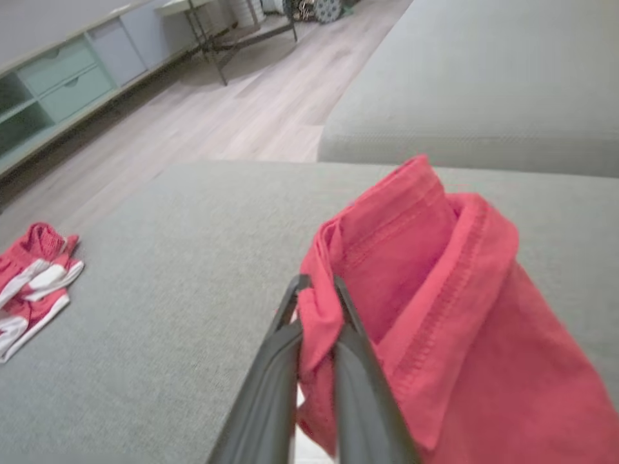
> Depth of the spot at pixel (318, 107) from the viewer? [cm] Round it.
About 145 cm.
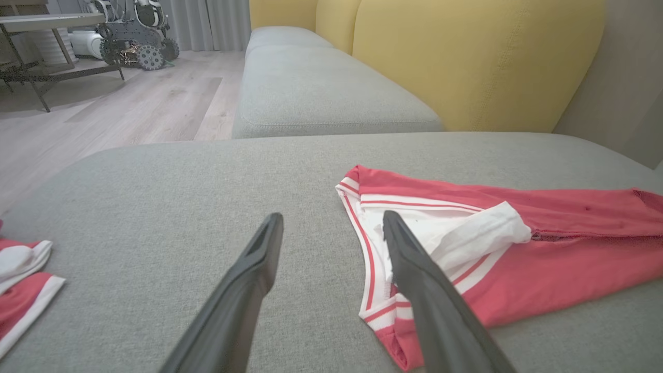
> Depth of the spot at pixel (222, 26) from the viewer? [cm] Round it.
About 294 cm.
